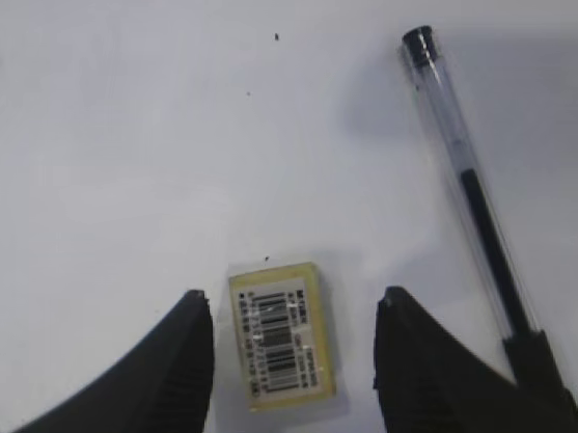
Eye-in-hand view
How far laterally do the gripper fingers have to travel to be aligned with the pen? 0.058 metres to the right
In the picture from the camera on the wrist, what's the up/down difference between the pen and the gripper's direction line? 0.013 metres down
